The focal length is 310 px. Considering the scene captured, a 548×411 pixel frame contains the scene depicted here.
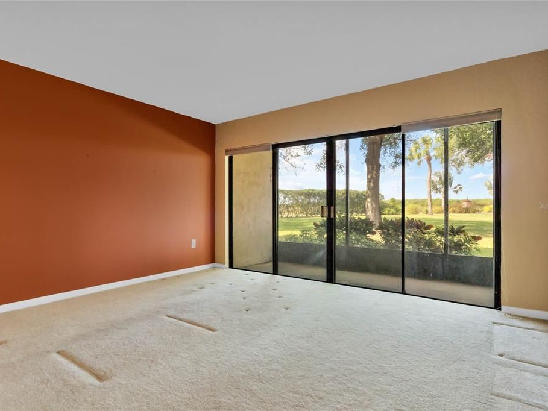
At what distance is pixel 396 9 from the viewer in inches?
87.8

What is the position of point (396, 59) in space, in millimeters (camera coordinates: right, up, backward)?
(1160, 1380, -2987)

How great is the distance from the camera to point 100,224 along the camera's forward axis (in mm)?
3594

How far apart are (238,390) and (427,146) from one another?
3.12 meters

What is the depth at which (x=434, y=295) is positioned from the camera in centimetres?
345

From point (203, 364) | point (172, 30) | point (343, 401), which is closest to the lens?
point (343, 401)

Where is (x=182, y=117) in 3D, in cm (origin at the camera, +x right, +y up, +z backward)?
(-137, 132, -458)

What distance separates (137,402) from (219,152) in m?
4.03

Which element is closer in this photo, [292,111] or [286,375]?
[286,375]

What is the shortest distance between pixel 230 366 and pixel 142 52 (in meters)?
2.69

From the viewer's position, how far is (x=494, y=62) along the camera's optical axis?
10.00 feet

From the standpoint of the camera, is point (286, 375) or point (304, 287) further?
point (304, 287)

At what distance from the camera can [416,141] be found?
354 cm

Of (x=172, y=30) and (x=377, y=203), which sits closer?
(x=172, y=30)

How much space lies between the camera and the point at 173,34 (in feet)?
8.15

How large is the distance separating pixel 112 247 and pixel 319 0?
132 inches

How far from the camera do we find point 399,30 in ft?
8.19

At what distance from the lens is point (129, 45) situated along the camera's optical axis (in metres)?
2.64

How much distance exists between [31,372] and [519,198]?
402 centimetres

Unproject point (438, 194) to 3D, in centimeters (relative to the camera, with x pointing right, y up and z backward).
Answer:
(180, 12, -348)

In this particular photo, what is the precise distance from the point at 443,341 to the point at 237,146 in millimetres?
3702

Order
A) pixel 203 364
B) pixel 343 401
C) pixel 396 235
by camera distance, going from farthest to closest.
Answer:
pixel 396 235 → pixel 203 364 → pixel 343 401

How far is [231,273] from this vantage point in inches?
182
